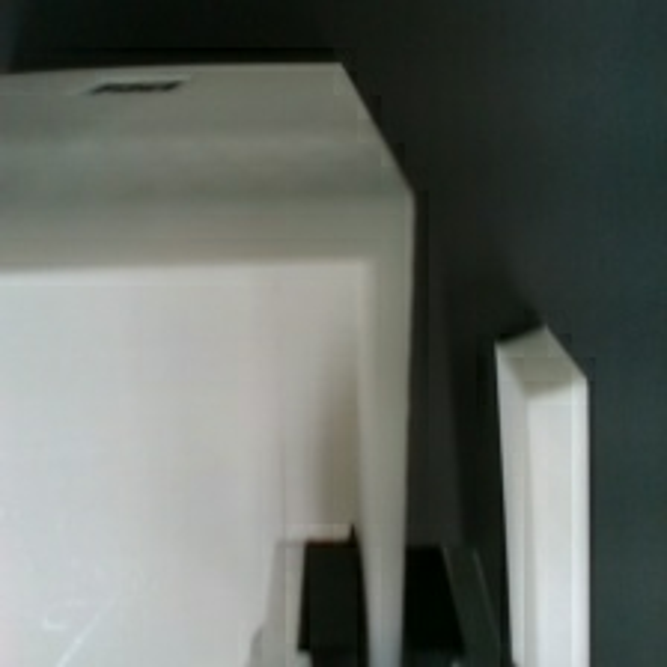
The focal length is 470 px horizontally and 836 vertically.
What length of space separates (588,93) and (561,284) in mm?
41

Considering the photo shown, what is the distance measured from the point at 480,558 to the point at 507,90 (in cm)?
11.3

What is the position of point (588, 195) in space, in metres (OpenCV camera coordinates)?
(0.095, -0.028, 0.180)

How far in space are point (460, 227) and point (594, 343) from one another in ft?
0.211

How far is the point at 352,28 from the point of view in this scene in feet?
0.533

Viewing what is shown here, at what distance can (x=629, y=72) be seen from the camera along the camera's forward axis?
0.563ft

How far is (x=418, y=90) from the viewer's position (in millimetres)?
168

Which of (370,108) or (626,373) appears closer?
(370,108)

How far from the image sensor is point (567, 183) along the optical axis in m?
0.178

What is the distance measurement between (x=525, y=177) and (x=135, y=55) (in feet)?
0.463

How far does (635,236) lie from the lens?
0.605 ft

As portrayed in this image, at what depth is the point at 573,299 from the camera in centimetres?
18.8

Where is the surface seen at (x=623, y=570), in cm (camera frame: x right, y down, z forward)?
(13.1, 6.2, 21.6)

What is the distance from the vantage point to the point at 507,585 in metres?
0.210

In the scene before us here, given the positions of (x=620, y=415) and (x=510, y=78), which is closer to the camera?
(x=510, y=78)

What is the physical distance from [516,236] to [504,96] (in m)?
0.030

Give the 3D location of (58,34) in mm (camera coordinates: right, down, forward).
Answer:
(-93, -55, 156)

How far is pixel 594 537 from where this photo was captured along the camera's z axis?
0.692 ft

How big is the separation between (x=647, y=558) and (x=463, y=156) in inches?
5.55

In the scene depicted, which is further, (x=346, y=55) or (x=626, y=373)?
(x=626, y=373)

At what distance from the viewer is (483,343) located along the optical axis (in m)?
0.189
